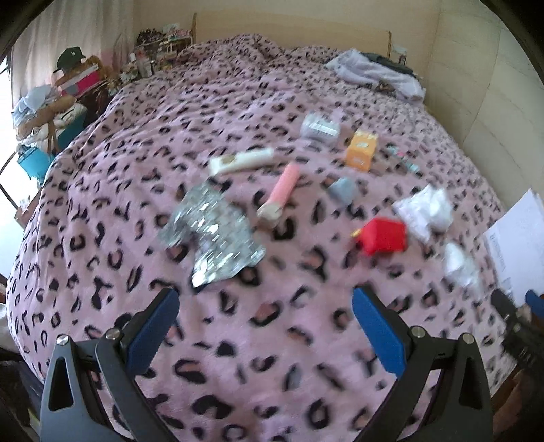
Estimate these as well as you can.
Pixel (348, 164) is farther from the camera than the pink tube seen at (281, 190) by 0.07 meters.
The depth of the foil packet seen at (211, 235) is 0.23 meters.
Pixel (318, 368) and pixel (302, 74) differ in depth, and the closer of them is pixel (318, 368).
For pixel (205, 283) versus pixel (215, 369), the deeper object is pixel (205, 283).
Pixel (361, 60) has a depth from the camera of 0.69 meters.
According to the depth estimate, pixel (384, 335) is 0.07 meters from the camera.
